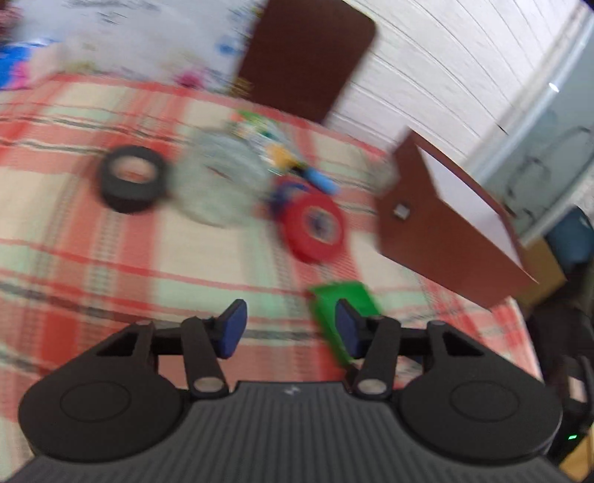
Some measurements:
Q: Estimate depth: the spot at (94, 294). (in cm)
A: 15.3
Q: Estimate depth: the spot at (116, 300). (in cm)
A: 15.9
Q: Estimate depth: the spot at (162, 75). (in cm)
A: 36.3
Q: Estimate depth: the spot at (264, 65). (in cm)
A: 39.4
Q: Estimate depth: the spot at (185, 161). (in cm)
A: 20.9
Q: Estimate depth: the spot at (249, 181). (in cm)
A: 23.4
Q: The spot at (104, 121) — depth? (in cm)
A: 25.1
